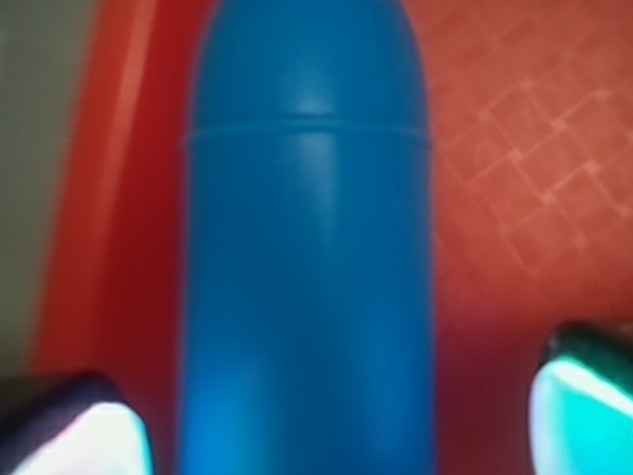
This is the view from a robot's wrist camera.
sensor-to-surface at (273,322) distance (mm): 69
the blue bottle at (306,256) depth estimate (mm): 69
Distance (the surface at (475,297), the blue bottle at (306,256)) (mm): 38
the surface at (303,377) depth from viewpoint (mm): 69
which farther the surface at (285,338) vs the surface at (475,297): surface at (475,297)
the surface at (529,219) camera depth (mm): 90
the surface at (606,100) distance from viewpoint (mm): 87
